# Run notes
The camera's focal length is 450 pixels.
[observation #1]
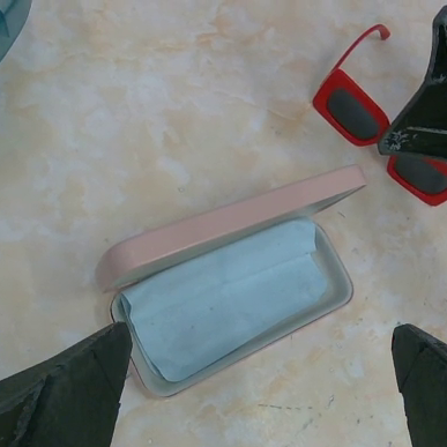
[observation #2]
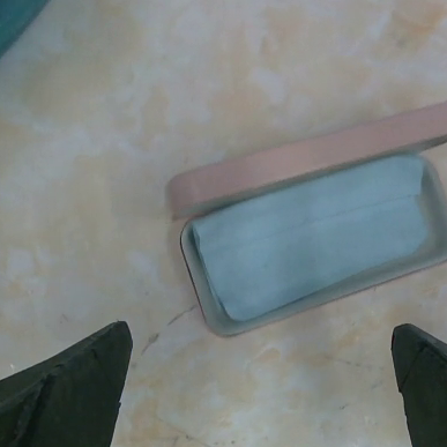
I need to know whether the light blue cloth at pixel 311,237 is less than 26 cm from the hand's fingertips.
yes
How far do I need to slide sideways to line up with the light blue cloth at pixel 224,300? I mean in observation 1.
2.5 cm left to line up with the light blue cloth at pixel 224,300.
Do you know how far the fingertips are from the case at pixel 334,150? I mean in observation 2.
roughly 8.9 cm
